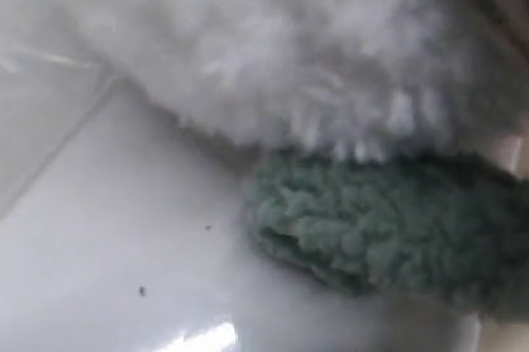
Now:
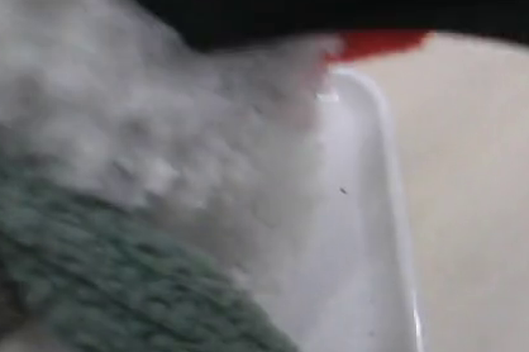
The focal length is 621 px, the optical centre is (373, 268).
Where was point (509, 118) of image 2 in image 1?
out of view
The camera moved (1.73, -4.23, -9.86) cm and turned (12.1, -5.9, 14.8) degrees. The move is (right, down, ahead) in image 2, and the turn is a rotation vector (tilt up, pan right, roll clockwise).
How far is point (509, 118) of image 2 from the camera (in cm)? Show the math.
Match in image 1: out of view, so can't triangulate
Estimated depth ~ 33.9 cm
